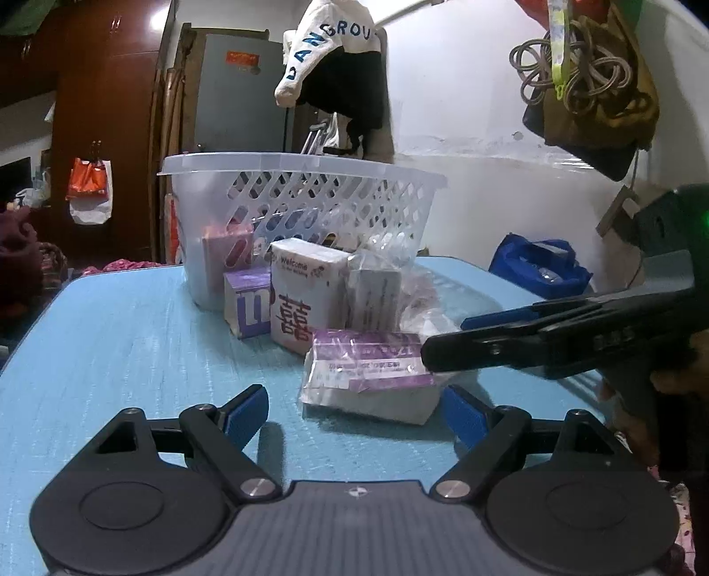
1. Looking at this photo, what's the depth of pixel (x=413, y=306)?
199 mm
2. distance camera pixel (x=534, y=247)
750 mm
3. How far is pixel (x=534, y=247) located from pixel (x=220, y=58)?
2586 mm
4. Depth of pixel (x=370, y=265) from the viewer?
182 mm
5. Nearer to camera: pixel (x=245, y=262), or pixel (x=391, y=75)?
pixel (x=245, y=262)
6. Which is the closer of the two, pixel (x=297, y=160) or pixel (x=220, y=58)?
pixel (x=297, y=160)
